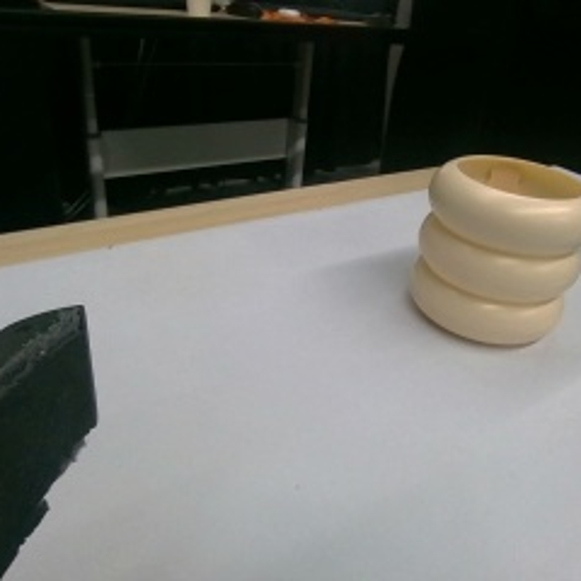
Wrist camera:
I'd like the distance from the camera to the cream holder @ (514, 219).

29.0 centimetres.

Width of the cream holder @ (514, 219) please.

9.6 centimetres.

